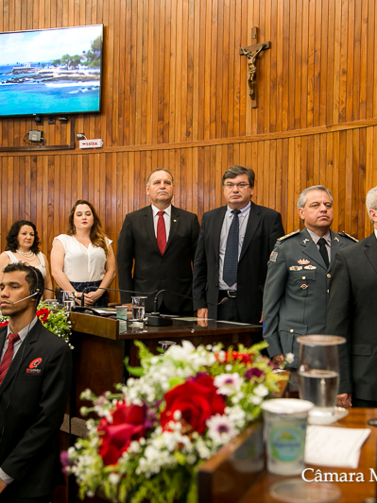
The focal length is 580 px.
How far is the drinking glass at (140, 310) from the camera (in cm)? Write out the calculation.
Edges: (139, 296), (139, 321)
Actual span ≈ 14.5 cm
Apparent span = 321 − 296 = 25 px
Distance from the camera = focal length × actual span / apparent span = 580 × 14.5 / 25 = 336.4 cm
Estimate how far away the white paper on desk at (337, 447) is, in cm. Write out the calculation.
Edges: (306, 429), (369, 433)
Actual span ≈ 12.8 cm
Apparent span = √((369 − 306)² + (433 − 429)²) = 63 px
Distance from the camera = focal length × actual span / apparent span = 580 × 12.8 / 63 = 117.8 cm
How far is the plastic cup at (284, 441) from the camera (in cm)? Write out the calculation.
Edges: (287, 398), (287, 475)
Actual span ≈ 13.7 cm
Apparent span = 475 − 398 = 77 px
Distance from the camera = focal length × actual span / apparent span = 580 × 13.7 / 77 = 103.2 cm
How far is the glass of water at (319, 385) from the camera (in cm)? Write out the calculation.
Edges: (320, 334), (323, 424)
Actual span ≈ 19.5 cm
Apparent span = √((323 − 320)² + (424 − 334)²) = 90 px
Distance from the camera = focal length × actual span / apparent span = 580 × 19.5 / 90 = 125.7 cm
